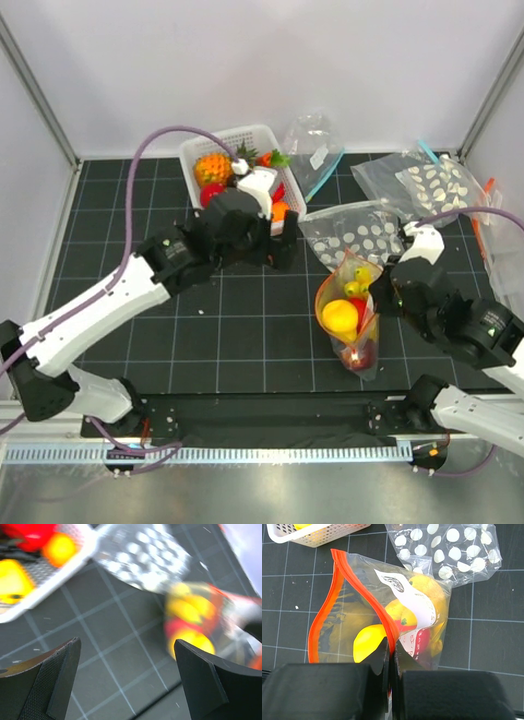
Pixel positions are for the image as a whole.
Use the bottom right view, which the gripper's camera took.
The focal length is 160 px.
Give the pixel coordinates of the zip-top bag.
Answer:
(385, 605)

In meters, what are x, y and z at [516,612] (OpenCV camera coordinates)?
(0.254, -0.019, 0.327)

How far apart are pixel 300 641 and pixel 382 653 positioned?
1.421 feet

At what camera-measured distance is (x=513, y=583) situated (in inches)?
13.06

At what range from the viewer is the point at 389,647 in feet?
0.356

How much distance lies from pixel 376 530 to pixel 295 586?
11.14 inches

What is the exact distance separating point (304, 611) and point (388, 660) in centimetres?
43.8

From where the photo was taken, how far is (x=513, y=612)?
32.8 centimetres

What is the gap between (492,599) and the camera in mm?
339

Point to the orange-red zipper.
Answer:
(323,613)

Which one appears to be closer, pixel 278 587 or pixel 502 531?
pixel 502 531

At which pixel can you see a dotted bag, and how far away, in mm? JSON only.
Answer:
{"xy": [459, 548], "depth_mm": 349}

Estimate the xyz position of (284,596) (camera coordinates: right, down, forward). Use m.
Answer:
(-0.326, -0.077, 0.475)

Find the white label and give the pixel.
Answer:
[413,602]

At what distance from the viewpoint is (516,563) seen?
1.090 ft

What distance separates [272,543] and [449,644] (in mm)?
607

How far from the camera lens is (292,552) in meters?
0.479

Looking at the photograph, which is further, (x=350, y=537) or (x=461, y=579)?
(x=350, y=537)

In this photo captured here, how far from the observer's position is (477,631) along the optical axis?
13.48 inches

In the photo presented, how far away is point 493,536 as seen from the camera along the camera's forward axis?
1.108 feet

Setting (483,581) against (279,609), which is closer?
(483,581)
